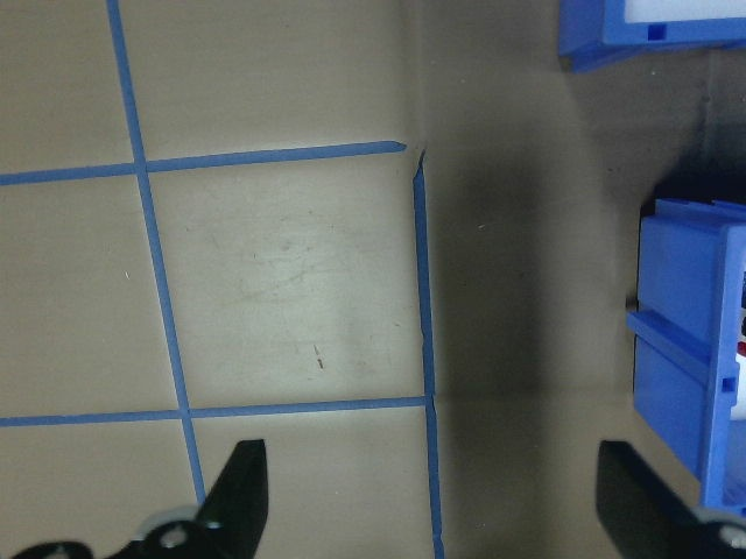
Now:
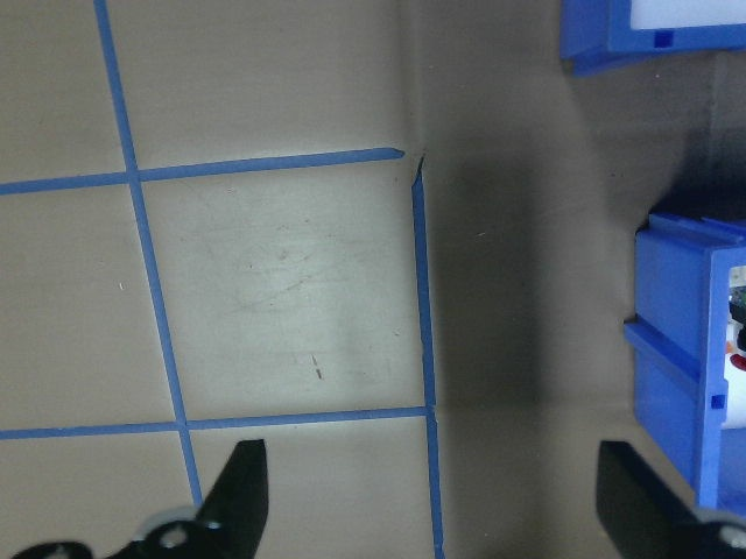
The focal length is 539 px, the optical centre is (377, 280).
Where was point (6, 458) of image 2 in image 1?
[10, 446]
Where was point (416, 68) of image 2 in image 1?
[418, 63]
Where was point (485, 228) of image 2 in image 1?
[485, 221]
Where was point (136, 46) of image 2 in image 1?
[146, 39]
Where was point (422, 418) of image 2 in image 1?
[422, 408]
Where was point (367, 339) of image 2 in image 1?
[368, 329]
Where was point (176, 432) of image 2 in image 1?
[179, 420]
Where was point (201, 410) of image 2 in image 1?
[203, 398]
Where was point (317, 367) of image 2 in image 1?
[319, 357]
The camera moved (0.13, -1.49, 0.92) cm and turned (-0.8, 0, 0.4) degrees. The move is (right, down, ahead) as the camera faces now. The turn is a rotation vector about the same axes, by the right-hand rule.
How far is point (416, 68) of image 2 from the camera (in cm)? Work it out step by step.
In image 1: (418, 63)
Lens distortion: small
Without the rotation = (418, 63) rotated by (0.8, 0, -0.4) degrees = (417, 54)
Parallax in y = 54 - 68 = -14 px
Pixels from centre = 54 - 280 = -226 px
Depth = (focal length · move down - pixels from centre · move ahead) / parallax = (539 · (-1.49) - (-226) · 0.92) / (-14) = (-803.11 - (-207.92)) / (-14) = -595.19 / (-14) = 42.5 cm
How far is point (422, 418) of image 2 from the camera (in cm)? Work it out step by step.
In image 1: (422, 408)
Lens distortion: small
Without the rotation = (422, 408) rotated by (0.8, 0, -0.4) degrees = (423, 400)
Parallax in y = 400 - 418 = -18 px
Pixels from centre = 400 - 280 = 120 px
Depth = (focal length · move down - pixels from centre · move ahead) / parallax = (539 · (-1.49) - 120 · 0.92) / (-18) = (-803.11 - 110.4) / (-18) = -913.51 / (-18) = 50.8 cm
